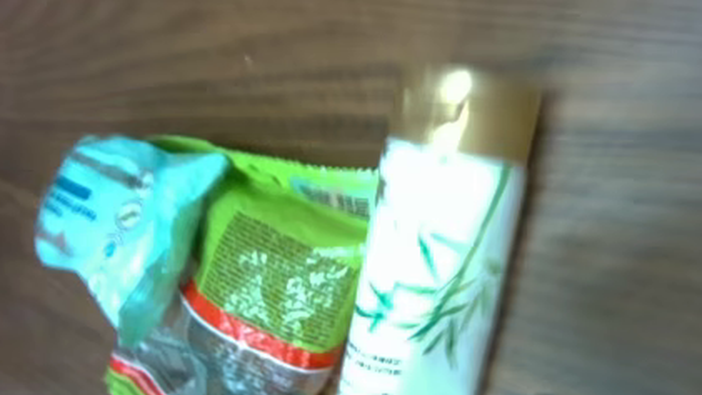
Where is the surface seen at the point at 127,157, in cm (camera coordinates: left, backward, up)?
(9.5, -24.7, 1.7)

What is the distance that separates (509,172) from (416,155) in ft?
0.100

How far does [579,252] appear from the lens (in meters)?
0.188

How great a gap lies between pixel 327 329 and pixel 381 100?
9.7 centimetres

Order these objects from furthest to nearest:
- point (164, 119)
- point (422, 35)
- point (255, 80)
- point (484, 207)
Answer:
point (164, 119) → point (255, 80) → point (422, 35) → point (484, 207)

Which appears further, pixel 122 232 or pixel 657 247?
pixel 122 232

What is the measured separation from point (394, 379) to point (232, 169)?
11.5cm

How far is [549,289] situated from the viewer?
194mm

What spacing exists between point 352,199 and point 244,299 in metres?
0.062

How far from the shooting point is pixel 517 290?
201 millimetres

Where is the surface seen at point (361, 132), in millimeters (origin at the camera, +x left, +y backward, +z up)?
(-5, -235, 28)

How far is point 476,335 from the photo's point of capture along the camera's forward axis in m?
0.182

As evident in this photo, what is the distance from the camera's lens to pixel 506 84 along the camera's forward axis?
165 millimetres

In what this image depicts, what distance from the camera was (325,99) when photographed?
245 mm

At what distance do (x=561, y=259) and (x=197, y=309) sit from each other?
150mm

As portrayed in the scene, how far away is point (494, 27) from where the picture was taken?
0.662ft

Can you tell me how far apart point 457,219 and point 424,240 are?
1.2 cm

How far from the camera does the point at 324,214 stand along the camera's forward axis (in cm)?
22.1

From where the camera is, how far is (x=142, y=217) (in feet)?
0.751

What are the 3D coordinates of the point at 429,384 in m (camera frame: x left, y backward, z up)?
(-0.027, -0.179, -0.063)

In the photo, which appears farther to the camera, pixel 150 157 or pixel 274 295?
pixel 150 157

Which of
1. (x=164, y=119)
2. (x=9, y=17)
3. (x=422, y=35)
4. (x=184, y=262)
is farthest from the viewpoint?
(x=9, y=17)

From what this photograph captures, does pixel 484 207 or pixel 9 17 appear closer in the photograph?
pixel 484 207
